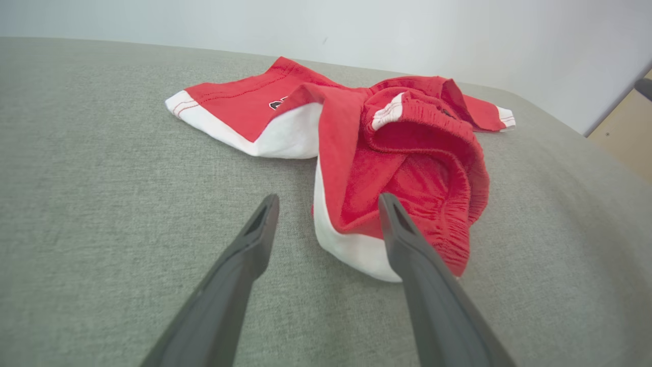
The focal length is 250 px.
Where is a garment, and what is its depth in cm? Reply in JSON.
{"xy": [385, 133], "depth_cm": 20.0}
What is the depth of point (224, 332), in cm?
6.3
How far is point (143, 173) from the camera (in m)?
0.160
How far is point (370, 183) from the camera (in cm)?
18.2
